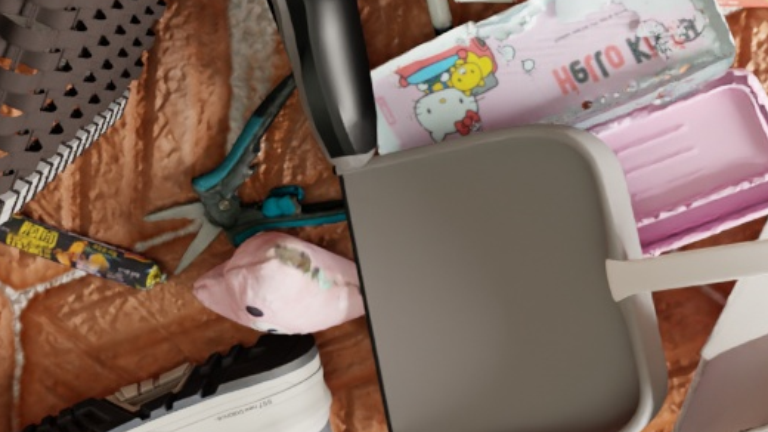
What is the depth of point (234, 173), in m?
0.762
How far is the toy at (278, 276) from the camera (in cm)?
76.2
